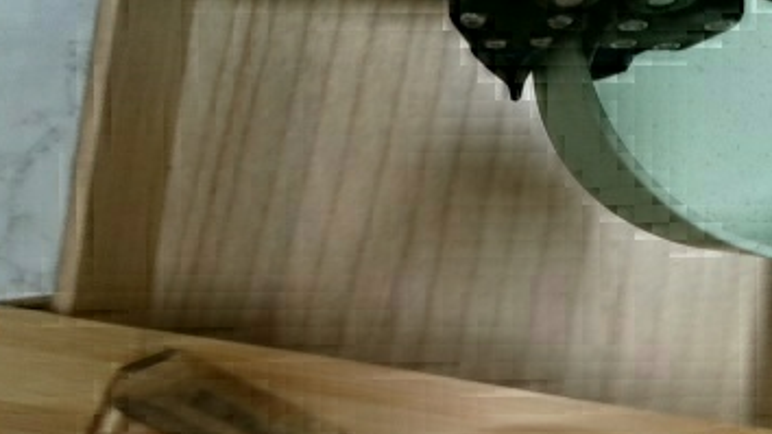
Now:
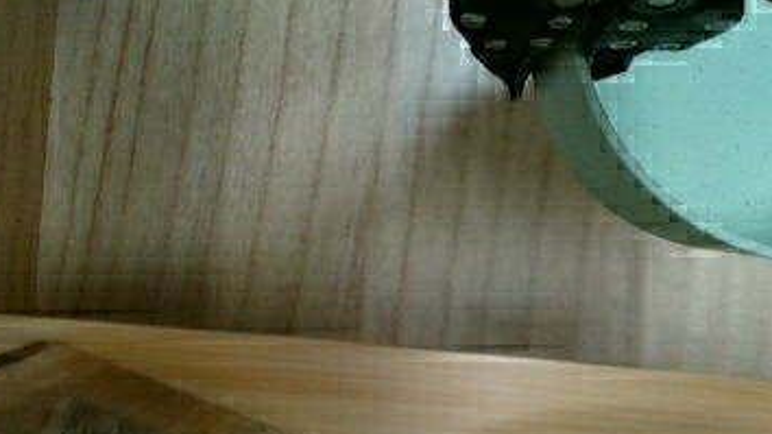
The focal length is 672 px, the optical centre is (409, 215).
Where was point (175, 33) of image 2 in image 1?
[264, 122]
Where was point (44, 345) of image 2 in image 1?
[173, 351]
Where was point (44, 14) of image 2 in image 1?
[170, 106]
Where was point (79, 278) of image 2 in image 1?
[183, 302]
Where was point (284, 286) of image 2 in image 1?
[334, 318]
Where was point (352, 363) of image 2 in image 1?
[379, 377]
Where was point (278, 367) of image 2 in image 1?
[327, 377]
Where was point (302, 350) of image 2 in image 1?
[345, 366]
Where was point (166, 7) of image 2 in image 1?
[258, 102]
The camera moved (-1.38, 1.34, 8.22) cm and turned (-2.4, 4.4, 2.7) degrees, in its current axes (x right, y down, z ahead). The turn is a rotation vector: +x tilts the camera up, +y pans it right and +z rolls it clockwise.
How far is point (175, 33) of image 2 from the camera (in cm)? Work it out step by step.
Same point in image 1: (264, 122)
Lens distortion: small
Without the rotation = (264, 122) rotated by (2.4, -4.4, -2.7) degrees = (203, 99)
Shift in y = 99 - 33 = 66 px
Pixels from centre = 99 - 215 = -116 px
Depth = (focal length * move down - pixels from centre * move ahead) / shift = (672 * 1.34 - (-116) * 8.22) / 66 = (900.48 - (-953.52)) / 66 = 1854 / 66 = 28.1 cm
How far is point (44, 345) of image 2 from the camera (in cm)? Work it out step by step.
Same point in image 1: (173, 351)
Lens distortion: small
Without the rotation = (173, 351) rotated by (2.4, -4.4, -2.7) degrees = (122, 338)
Shift in x = 122 - 44 = 78 px
Pixels from centre = 122 - 409 = -287 px
Depth = (focal length * move right - pixels from centre * move ahead) / shift = (672 * (-1.38) - (-287) * 8.22) / 78 = (-927.36 - (-2359.14)) / 78 = 1431.78 / 78 = 18.4 cm
